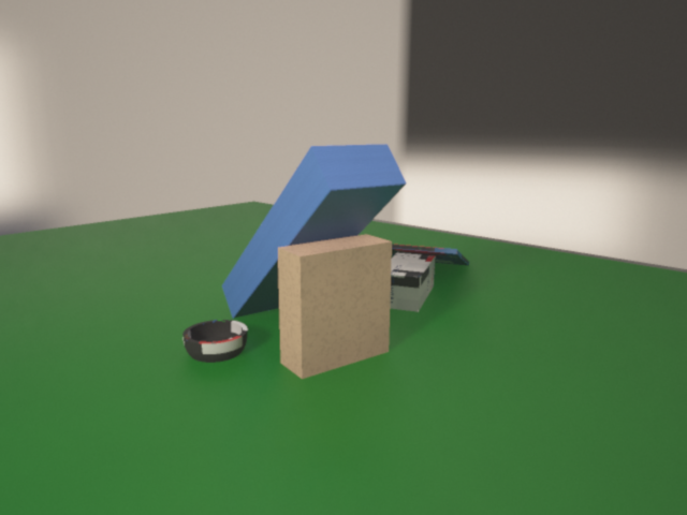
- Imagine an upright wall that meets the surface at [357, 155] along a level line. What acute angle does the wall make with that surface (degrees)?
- 40°.
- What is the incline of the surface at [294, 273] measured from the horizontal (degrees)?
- 90°.
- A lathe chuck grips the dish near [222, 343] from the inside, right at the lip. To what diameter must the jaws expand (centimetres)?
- 4.3 cm.
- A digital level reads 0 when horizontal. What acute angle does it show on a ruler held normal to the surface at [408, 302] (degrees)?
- 0°.
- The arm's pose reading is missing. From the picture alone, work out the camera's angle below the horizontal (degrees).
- 15°.
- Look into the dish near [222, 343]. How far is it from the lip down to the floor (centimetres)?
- 1.3 cm.
